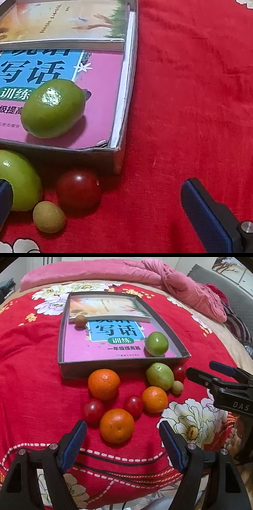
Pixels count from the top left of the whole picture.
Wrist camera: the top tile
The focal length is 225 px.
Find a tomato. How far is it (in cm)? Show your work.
Pixel: (78, 189)
Edge pixels: (57, 198), (101, 185)
Span in pixels = √((101 − 57)² + (198 − 185)²) = 46 px
Physical span ≈ 3.2 cm
Distance from the camera = focal length × physical span ÷ span in pixels = 225 × 3.2 ÷ 46 = 15.7 cm
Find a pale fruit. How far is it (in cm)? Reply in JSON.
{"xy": [48, 216], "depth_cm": 13.8}
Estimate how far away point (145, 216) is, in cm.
14.0
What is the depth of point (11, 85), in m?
0.229
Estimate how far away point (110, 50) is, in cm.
25.6
